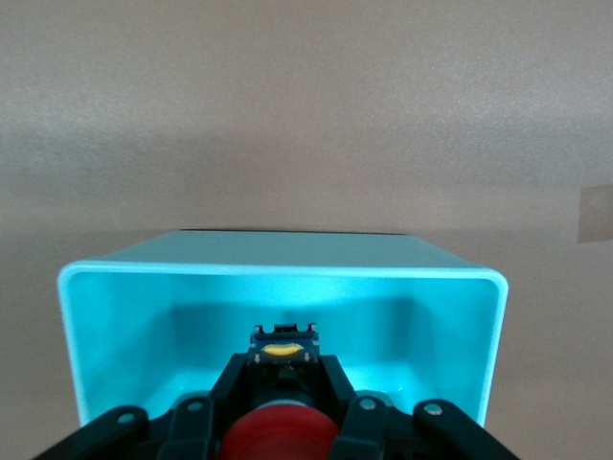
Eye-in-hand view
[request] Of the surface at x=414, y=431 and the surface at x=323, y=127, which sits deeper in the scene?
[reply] the surface at x=323, y=127
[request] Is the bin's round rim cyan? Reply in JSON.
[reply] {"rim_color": "cyan", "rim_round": false, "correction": "The rim is roughly rectangular with rounded corners, not round."}
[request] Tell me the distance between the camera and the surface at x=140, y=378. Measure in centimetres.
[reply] about 16.4 centimetres
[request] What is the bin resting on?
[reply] The bin is on a plain beige-grey surface.
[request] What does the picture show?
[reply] A black gripper with a red rounded part is held over an open cyan bin on a plain beige-grey surface.
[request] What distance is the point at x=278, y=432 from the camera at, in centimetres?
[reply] about 10.5 centimetres
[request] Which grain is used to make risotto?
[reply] Short-grain rice, such as arborio
